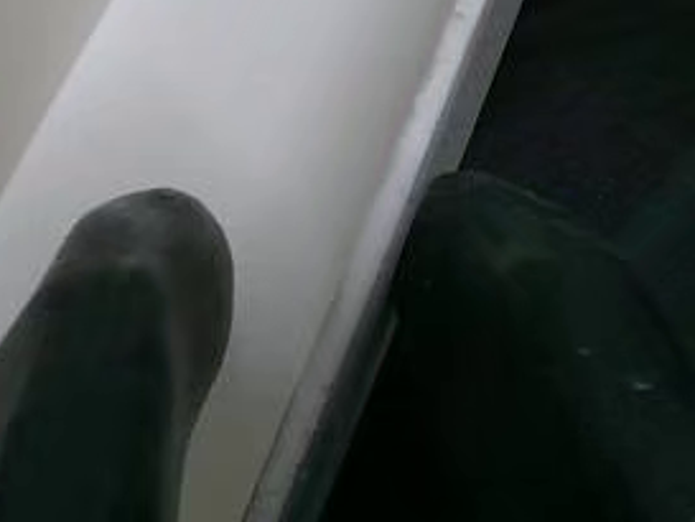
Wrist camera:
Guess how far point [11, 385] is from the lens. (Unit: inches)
The camera depth at point [11, 385] is 2.5 inches.
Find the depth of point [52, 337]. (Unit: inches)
The range from the camera to point [52, 337] is 2.6 inches.
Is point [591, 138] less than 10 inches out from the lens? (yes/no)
yes
